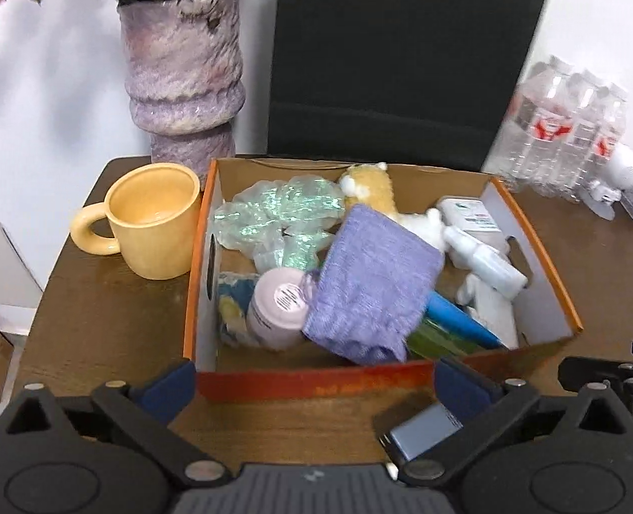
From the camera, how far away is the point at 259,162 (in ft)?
1.224

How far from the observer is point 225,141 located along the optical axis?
1.383ft

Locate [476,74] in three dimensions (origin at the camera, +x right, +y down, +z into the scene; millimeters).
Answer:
(159, -184, 321)

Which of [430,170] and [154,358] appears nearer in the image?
[154,358]

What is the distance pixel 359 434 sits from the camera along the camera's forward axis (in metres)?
0.272

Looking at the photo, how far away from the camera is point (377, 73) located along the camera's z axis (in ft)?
1.075

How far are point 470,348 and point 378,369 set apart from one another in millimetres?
101

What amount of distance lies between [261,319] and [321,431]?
0.331 ft

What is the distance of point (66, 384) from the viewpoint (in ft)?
0.870

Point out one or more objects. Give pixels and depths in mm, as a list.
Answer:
- cardboard box (541, 277): 329 mm

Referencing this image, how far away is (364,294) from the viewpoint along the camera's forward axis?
0.288m

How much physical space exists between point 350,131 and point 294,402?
0.269 meters

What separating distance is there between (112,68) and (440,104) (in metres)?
0.413

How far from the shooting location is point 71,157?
49.7cm

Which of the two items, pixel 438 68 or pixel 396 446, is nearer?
pixel 396 446

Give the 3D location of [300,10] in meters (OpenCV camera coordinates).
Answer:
(-0.015, -0.219, 0.281)

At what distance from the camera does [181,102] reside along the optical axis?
333 mm
